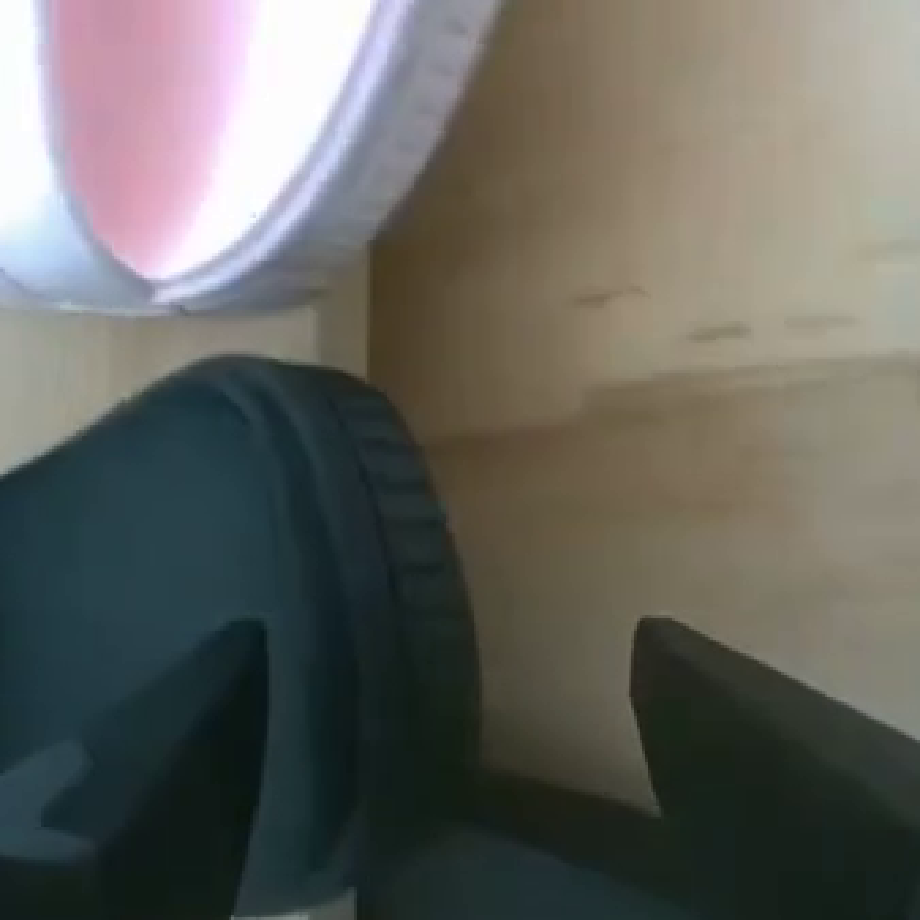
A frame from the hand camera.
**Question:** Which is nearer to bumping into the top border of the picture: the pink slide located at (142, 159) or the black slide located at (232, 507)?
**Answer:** the pink slide

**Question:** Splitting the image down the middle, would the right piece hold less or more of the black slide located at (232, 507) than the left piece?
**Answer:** less

